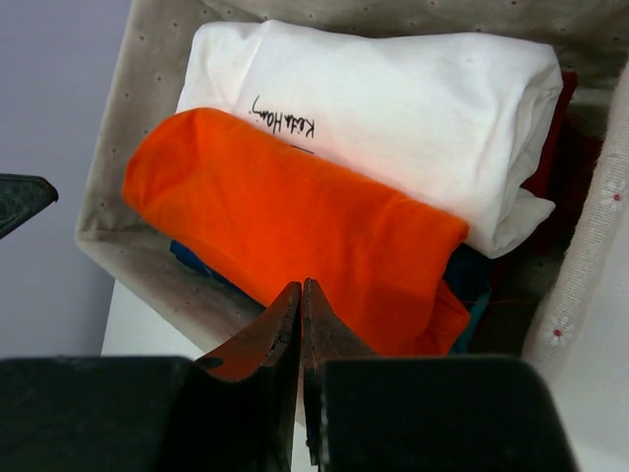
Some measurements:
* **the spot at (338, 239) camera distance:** 7.4 in
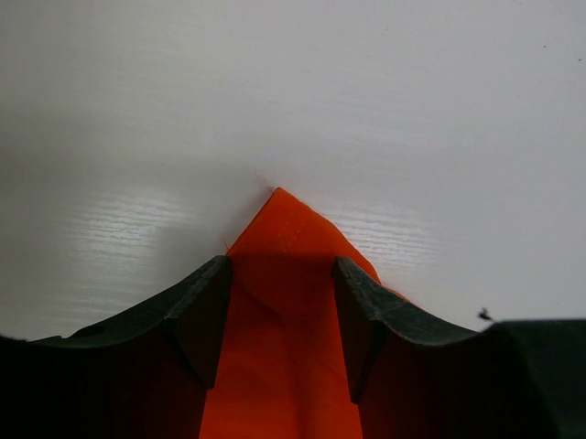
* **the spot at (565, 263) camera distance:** 7.8 in
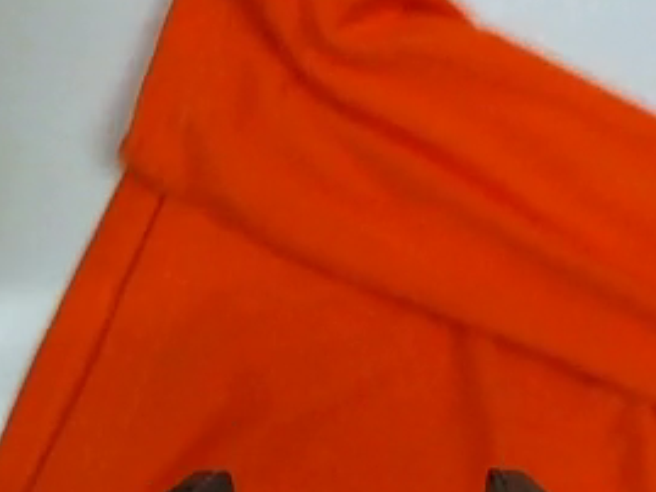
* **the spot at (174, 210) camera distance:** 13.0 in
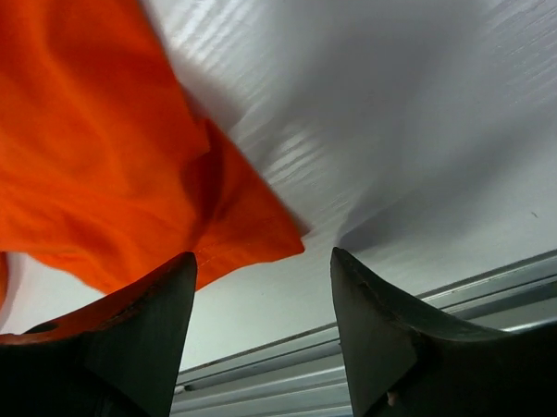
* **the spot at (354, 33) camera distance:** 3.9 in
